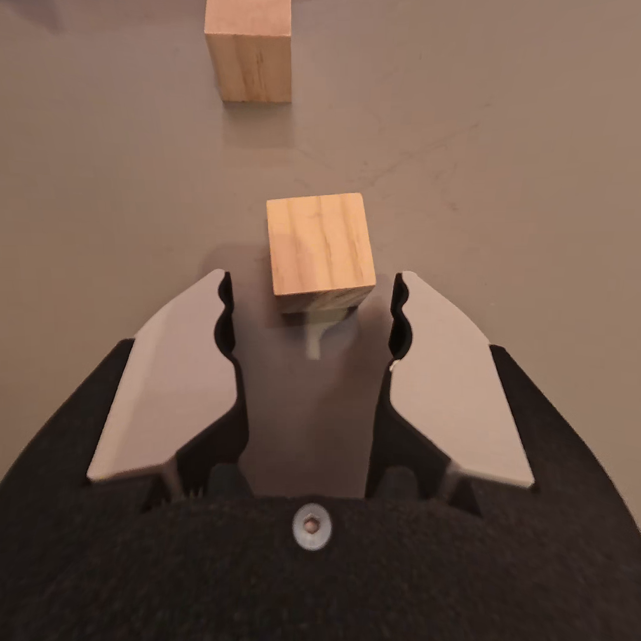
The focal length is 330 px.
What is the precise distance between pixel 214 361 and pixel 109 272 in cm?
11.0

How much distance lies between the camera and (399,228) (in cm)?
17.0

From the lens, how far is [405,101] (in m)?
0.18

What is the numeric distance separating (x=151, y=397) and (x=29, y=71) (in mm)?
221

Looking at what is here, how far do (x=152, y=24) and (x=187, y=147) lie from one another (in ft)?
0.29

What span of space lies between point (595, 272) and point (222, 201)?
0.20 meters

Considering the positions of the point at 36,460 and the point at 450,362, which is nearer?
the point at 36,460

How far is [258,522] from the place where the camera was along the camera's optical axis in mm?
52

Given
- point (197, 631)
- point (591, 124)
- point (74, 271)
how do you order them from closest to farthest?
point (197, 631) → point (74, 271) → point (591, 124)

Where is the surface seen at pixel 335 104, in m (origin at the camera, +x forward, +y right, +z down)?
(0.180, 0.008, -0.123)

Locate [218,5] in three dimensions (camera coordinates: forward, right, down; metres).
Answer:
(0.140, -0.047, -0.144)

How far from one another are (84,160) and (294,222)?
0.429 ft

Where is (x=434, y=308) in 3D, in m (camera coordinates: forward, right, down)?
(0.104, 0.035, -0.004)

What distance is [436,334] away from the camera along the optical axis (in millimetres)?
94

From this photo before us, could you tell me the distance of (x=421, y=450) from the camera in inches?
2.67

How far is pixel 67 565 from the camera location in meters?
0.05

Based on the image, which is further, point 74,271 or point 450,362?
point 74,271

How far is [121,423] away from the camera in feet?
0.23

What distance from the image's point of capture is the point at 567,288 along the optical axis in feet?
0.56

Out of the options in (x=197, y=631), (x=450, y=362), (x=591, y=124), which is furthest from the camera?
(x=591, y=124)

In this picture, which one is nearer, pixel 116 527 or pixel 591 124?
pixel 116 527

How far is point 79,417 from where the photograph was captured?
0.227ft

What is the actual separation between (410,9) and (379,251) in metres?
0.16
